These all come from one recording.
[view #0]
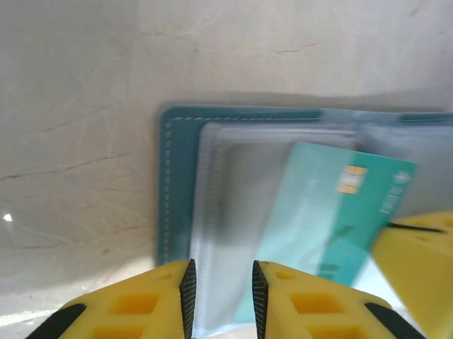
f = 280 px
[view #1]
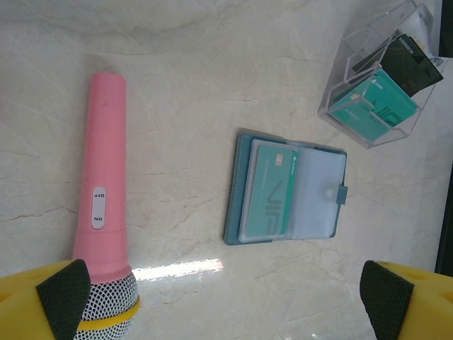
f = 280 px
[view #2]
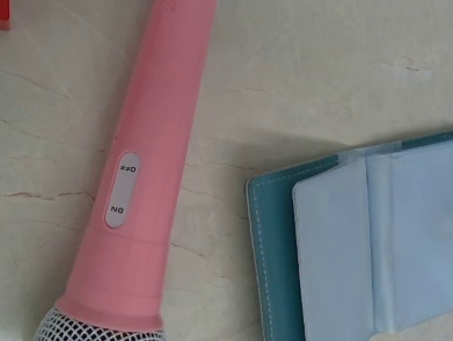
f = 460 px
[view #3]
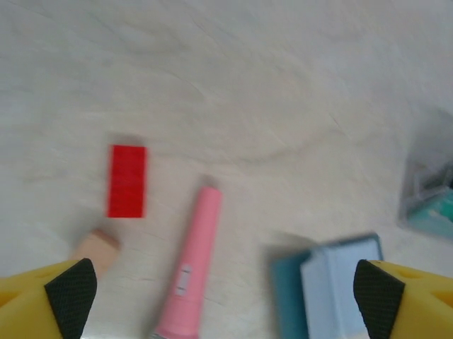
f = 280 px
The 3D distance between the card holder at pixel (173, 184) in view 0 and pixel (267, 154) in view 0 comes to 33 mm.
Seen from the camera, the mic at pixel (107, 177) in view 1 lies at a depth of 174 mm.
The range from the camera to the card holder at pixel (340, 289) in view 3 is 303 mm.
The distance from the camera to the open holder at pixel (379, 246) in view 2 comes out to 228 mm.
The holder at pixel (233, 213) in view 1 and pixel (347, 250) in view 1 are 201 mm apart.
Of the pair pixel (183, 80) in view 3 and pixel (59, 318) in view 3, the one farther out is pixel (183, 80) in view 3.
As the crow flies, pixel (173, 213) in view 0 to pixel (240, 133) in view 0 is 35 mm.
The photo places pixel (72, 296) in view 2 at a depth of 148 mm.
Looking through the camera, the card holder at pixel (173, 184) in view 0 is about 90 mm away.
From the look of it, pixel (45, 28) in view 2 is 166 mm from the camera.
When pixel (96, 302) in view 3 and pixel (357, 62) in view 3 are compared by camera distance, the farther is pixel (357, 62) in view 3.
